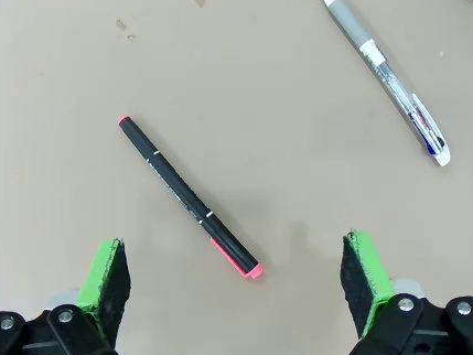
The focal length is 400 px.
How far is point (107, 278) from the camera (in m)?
0.121
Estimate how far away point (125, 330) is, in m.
0.247
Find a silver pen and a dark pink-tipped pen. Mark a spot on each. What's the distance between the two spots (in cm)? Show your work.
Silver pen: at (385, 76), depth ~ 23.5 cm
Dark pink-tipped pen: at (187, 197), depth ~ 24.2 cm
Offset in the image plane ~ 14.5 cm
Depth offset = 24.2 - 23.5 = 0.7 cm
Straight-line distance = sqrt(offset in the image plane**2 + depth offset**2) = sqrt(14.5**2 + 0.7**2) = 14.5 cm
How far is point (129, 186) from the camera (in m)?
0.258
